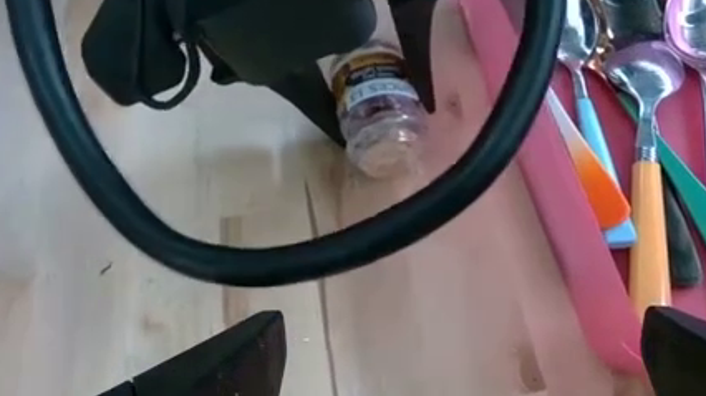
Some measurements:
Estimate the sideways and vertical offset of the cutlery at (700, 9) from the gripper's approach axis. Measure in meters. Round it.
Right: 0.14 m, up: 0.07 m
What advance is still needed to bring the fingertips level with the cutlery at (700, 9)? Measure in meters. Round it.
0.22 m
